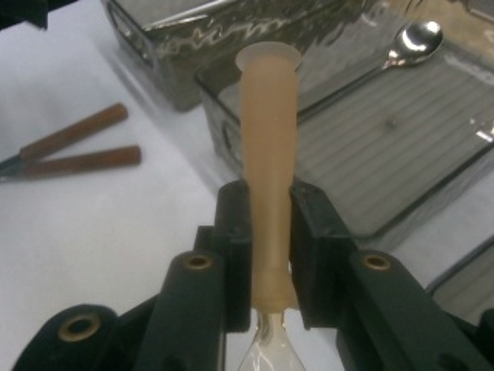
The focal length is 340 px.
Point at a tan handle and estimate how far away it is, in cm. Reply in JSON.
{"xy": [113, 115], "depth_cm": 30.2}
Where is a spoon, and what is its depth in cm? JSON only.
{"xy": [420, 36], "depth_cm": 29.6}
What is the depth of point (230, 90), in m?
0.242
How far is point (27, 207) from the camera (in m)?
0.265
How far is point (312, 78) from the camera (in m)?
0.294
